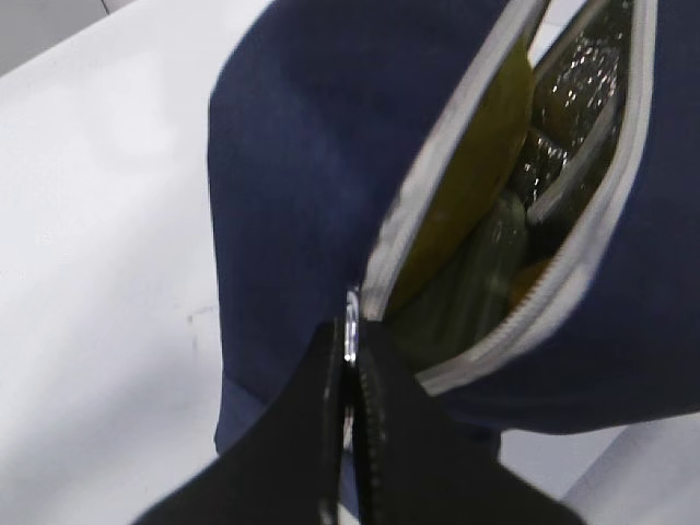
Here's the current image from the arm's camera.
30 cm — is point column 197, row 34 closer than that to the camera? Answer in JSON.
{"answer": false}

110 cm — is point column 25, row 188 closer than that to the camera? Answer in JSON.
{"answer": true}

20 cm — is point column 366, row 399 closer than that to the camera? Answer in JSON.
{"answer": true}

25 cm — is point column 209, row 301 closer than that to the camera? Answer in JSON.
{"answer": false}

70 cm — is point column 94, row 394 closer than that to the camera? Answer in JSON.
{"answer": true}

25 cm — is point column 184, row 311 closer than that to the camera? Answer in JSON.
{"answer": false}

